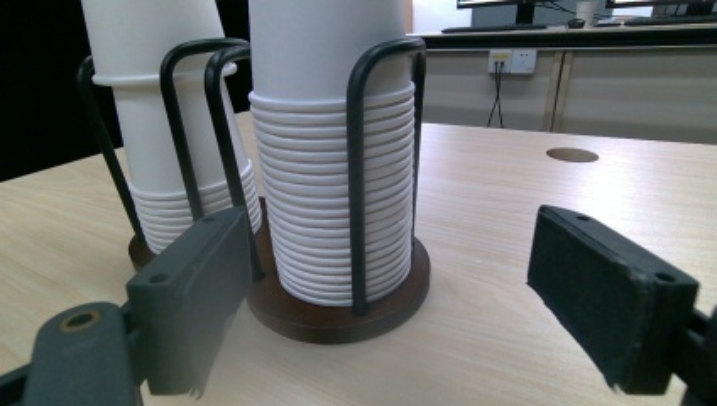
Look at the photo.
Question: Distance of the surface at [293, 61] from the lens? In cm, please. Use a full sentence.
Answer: The z-distance from the camera to the surface at [293, 61] is 13.5 centimeters.

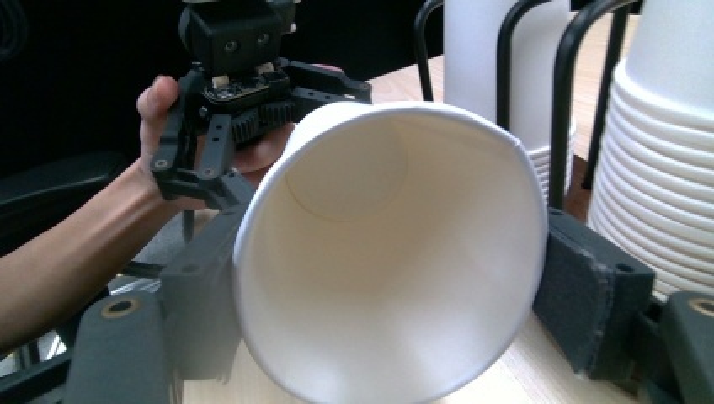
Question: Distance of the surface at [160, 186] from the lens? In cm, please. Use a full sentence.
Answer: The z-distance from the camera to the surface at [160, 186] is 16.4 centimeters.

